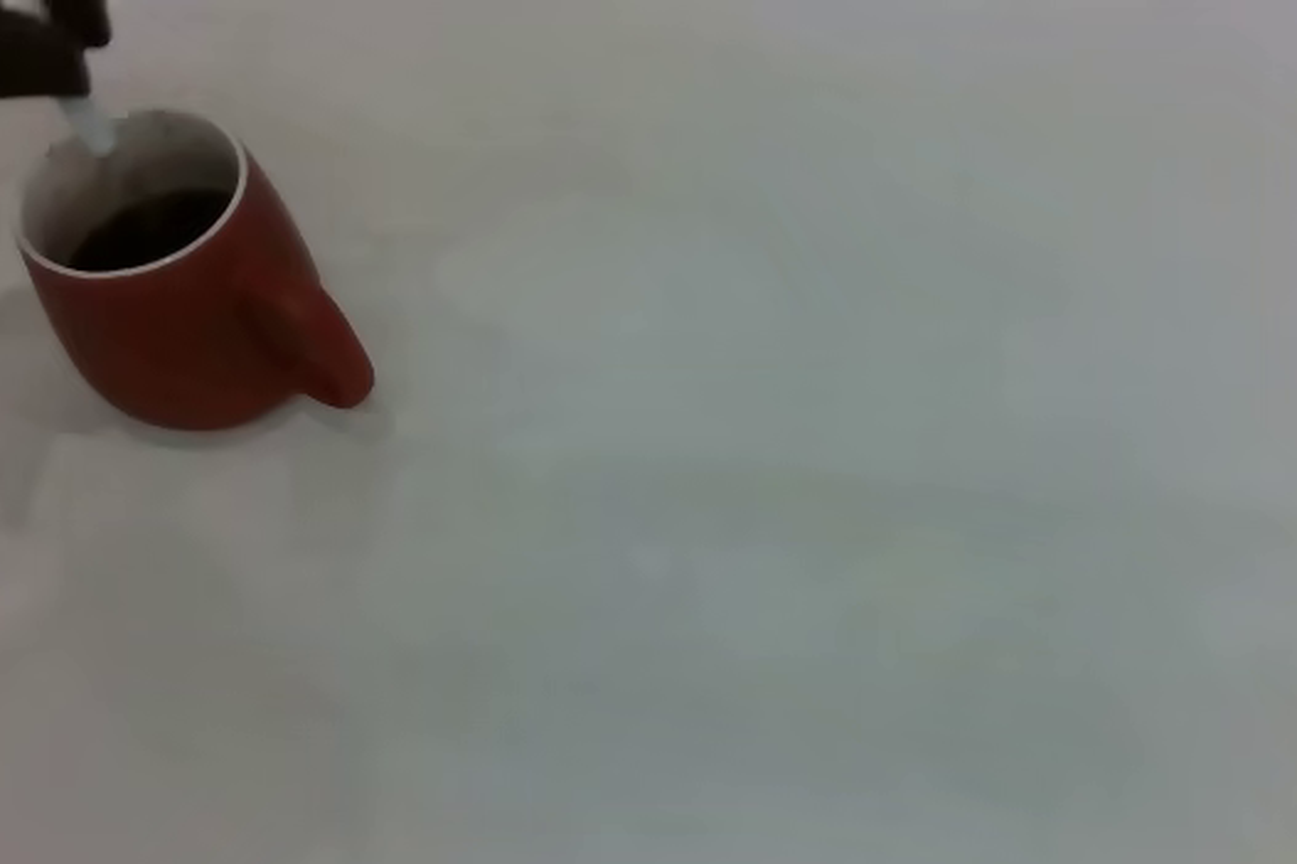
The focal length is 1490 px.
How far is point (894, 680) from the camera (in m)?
0.523
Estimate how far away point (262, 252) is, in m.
0.521
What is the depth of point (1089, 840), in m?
0.495
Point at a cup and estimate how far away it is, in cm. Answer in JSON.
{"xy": [183, 323], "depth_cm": 52.2}
